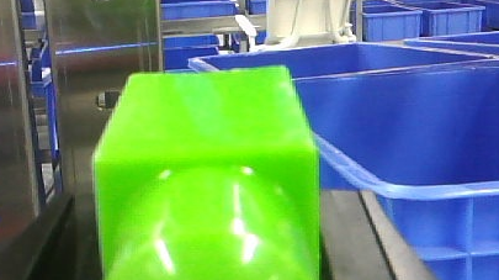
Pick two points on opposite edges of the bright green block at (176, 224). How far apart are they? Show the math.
True span ≈ 3.2 cm
Edge pixels: (97, 224), (319, 224)
Apparent span = 319 - 97 = 222 px
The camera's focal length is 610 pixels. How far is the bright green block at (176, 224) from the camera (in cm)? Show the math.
Depth = focal length × true span / apparent span = 610 × 3.2 / 222 = 8.8 cm
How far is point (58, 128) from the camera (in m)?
0.263
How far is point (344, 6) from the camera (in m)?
2.380
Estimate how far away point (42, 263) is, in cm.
8.5
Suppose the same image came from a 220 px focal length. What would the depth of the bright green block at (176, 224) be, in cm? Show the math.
Depth = focal length × true span / apparent span = 220 × 3.2 / 222 = 3.2 cm
